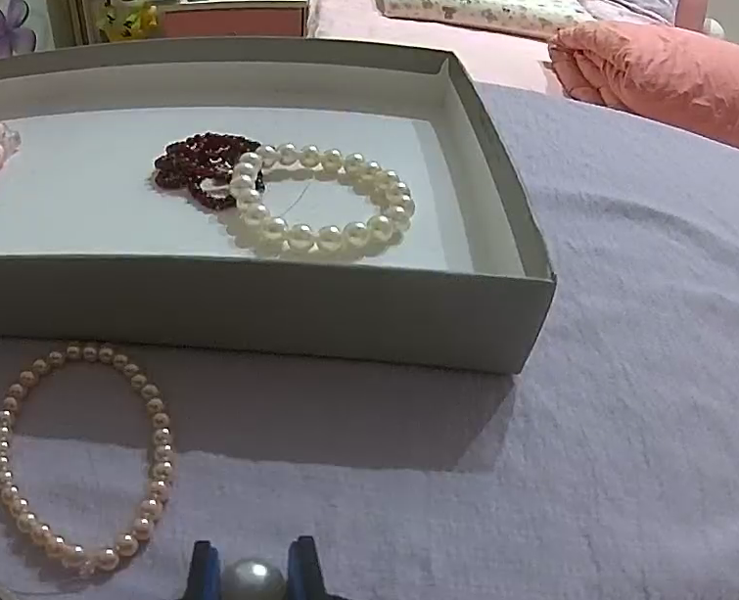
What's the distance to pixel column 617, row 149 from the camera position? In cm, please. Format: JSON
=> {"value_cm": 31.8}
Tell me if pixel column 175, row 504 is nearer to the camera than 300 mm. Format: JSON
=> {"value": true}
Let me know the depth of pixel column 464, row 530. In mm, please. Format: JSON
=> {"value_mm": 130}
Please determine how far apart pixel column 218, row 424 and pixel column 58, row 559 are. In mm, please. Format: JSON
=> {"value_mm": 52}
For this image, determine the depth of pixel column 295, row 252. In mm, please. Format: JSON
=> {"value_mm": 200}
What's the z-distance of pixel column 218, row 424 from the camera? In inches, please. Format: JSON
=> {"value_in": 5.7}
